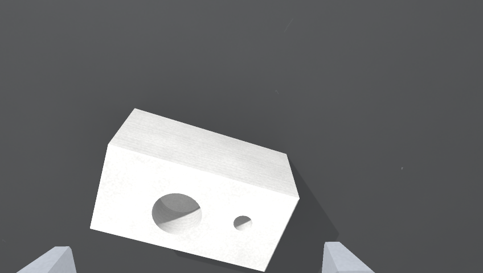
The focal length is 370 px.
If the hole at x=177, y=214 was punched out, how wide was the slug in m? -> 0.018 m
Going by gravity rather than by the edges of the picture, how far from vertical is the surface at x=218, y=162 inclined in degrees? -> 0°
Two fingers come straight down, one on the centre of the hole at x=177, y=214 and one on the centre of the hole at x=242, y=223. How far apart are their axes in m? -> 0.024 m
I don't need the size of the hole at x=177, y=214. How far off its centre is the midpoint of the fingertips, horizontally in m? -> 0.017 m
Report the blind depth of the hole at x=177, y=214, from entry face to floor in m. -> 0.014 m
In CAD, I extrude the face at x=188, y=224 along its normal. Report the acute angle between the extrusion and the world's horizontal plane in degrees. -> 0°
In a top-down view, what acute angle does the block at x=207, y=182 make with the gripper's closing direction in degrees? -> 19°
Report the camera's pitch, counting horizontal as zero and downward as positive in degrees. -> 66°
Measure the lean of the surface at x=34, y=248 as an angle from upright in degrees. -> 90°
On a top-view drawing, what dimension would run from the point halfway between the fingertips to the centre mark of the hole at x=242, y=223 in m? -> 0.021 m
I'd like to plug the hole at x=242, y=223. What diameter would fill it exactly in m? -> 0.007 m
